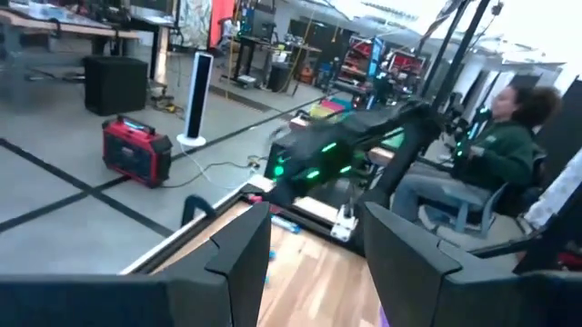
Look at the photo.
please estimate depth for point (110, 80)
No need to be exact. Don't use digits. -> Three hundred five centimetres.
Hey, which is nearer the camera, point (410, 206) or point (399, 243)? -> Point (399, 243).
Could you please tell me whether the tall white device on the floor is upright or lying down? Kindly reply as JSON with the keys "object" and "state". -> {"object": "tall white device", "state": "upright"}
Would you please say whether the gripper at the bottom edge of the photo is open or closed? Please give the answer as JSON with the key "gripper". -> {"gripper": "open"}
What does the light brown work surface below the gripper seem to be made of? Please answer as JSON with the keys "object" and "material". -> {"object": "work surface", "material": "wood or a wood-look material"}
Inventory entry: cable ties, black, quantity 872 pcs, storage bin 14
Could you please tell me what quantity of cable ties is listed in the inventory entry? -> The listed quantity of cable ties is 872 pcs.
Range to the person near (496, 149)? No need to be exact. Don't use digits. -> One hundred seventy-three centimetres.
